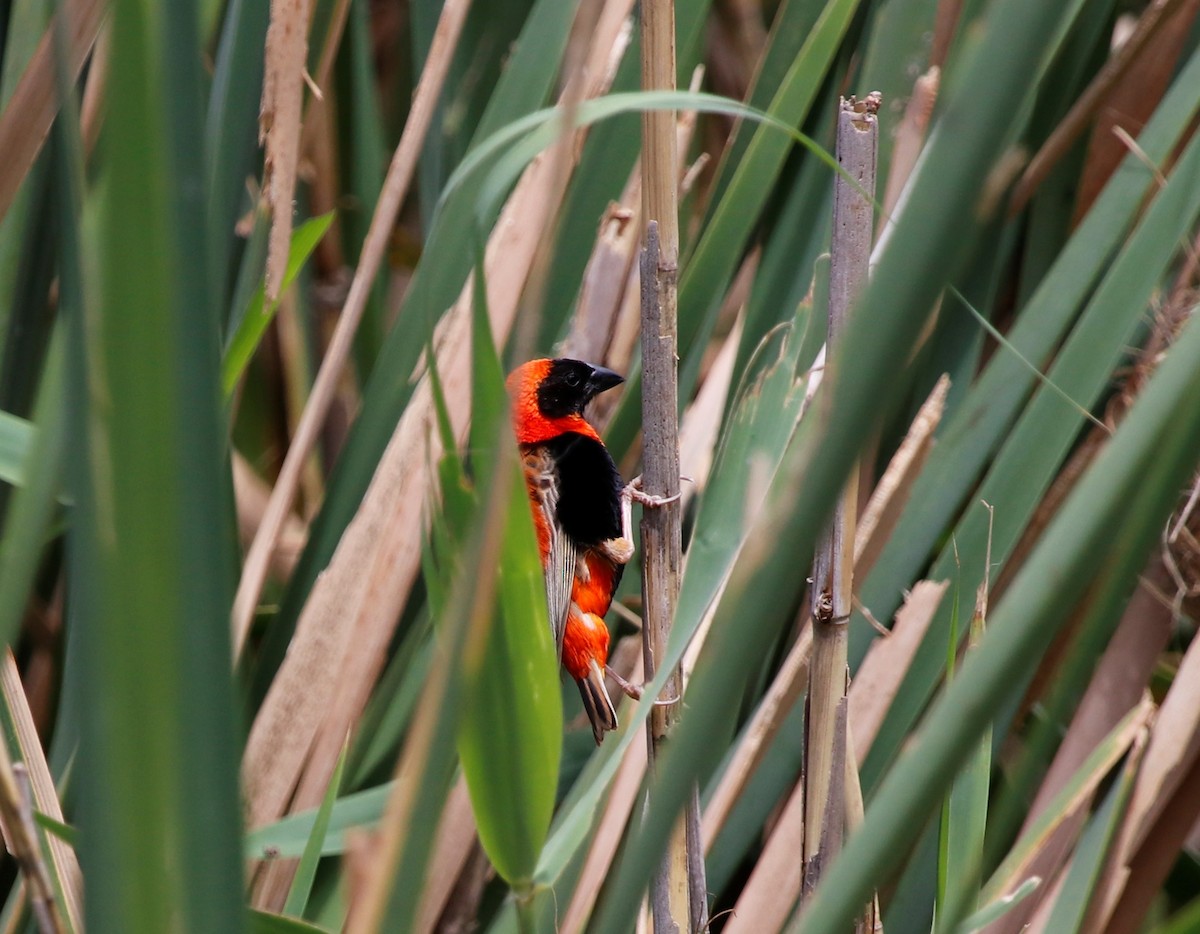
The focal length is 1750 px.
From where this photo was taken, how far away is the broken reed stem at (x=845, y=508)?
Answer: Around 46.5 centimetres
